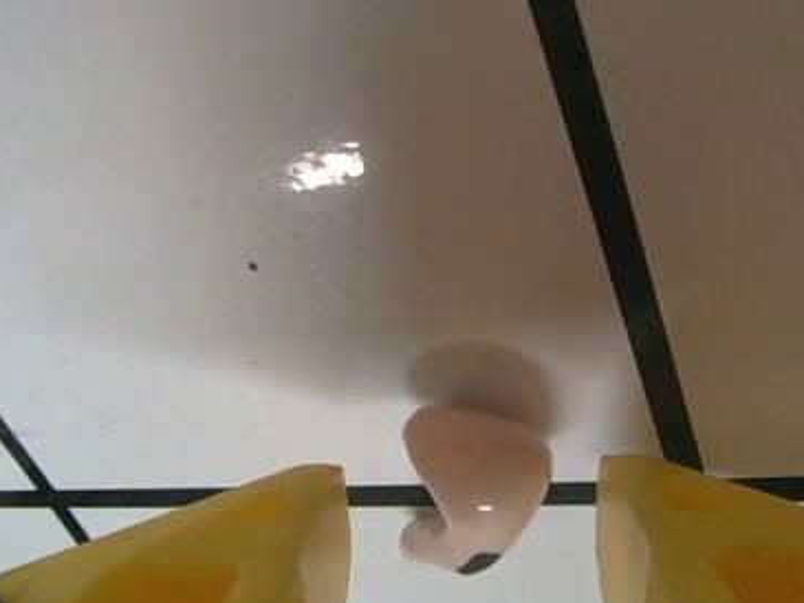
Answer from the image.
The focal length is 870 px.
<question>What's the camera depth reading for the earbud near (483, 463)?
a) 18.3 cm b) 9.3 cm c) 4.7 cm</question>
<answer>b</answer>
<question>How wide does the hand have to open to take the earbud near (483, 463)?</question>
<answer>1.3 cm</answer>
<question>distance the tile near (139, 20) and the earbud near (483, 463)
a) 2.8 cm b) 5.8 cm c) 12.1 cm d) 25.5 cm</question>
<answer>b</answer>
